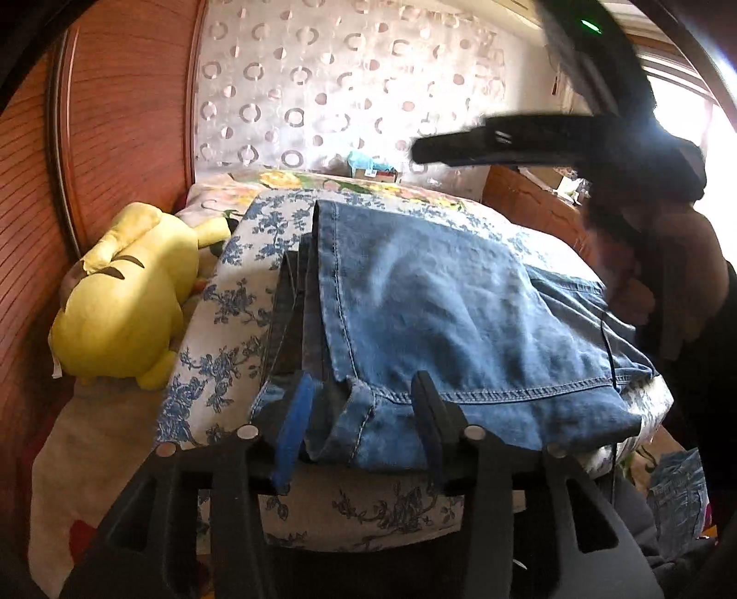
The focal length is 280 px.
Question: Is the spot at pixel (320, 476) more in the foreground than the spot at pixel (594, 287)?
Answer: Yep

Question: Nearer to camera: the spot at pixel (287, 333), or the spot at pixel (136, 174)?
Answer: Out of the spot at pixel (287, 333) and the spot at pixel (136, 174), closest to the camera is the spot at pixel (287, 333).

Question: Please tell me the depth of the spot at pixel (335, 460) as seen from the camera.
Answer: From the viewpoint of this photo, the spot at pixel (335, 460) is 11.5 centimeters away.

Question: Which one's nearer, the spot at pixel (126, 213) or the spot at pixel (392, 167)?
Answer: Of the two, the spot at pixel (126, 213) and the spot at pixel (392, 167), the one nearest the camera is the spot at pixel (126, 213).

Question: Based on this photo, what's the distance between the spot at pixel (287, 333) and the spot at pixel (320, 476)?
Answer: The straight-line distance between the spot at pixel (287, 333) and the spot at pixel (320, 476) is 10.3 centimeters.

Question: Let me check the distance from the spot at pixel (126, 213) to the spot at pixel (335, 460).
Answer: The direct distance between the spot at pixel (126, 213) and the spot at pixel (335, 460) works out to 51.5 centimeters.

